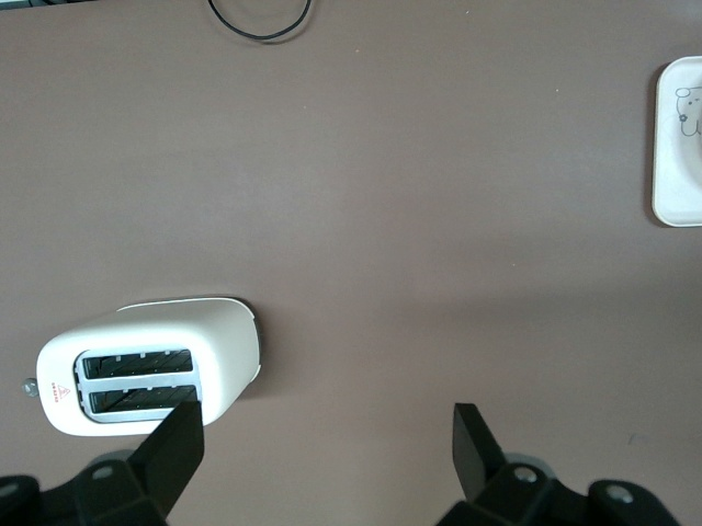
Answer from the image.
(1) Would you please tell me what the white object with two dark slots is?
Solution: It is a toaster.
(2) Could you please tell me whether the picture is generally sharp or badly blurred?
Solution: Generally sharp
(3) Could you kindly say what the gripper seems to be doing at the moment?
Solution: Possibly approaching the toaster
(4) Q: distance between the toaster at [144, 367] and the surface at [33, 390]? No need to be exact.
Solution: 29 centimetres
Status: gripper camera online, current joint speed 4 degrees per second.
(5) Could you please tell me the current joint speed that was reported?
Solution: The reported joint speed is 4 degrees per second.
